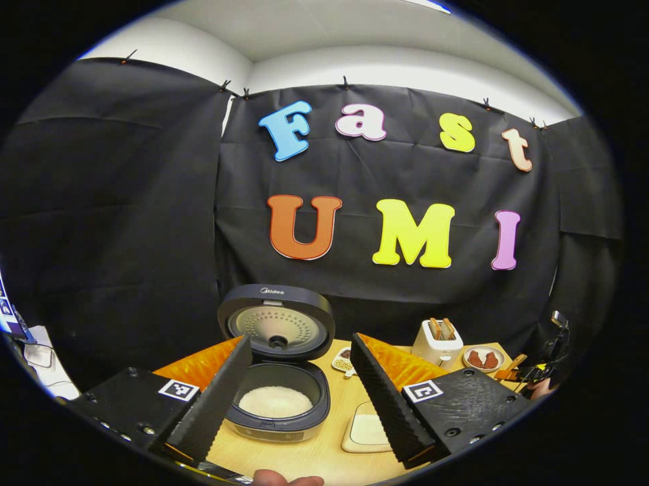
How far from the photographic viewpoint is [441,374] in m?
0.081

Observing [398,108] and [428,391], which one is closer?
[428,391]

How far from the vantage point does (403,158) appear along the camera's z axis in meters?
0.784

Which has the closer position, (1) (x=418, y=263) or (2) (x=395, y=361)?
(2) (x=395, y=361)

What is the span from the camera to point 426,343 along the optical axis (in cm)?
50.9

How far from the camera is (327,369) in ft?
1.824

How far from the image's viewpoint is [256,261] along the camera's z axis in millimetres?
870

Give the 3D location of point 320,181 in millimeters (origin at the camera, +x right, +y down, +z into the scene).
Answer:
(-12, -283, 846)

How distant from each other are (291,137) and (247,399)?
1.067 m

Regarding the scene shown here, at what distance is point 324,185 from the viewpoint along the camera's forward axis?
844 millimetres

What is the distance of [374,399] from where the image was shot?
0.085 meters

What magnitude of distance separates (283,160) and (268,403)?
3.192ft

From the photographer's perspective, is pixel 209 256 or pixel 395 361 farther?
pixel 209 256

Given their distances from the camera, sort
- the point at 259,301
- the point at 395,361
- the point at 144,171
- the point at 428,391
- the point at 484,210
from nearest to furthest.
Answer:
the point at 428,391
the point at 395,361
the point at 259,301
the point at 144,171
the point at 484,210

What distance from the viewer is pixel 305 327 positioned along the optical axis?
1.217 feet

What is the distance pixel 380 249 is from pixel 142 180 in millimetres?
962

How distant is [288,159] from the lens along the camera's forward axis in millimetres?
861

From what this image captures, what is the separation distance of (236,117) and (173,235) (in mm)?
722

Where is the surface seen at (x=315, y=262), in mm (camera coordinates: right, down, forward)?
(-35, 90, 848)

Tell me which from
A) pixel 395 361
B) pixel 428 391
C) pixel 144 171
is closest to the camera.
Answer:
pixel 428 391

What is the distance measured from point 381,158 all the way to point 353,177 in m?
0.154

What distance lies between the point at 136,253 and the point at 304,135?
884 millimetres

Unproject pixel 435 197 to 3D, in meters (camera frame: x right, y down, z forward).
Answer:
(0.451, -0.208, 0.771)
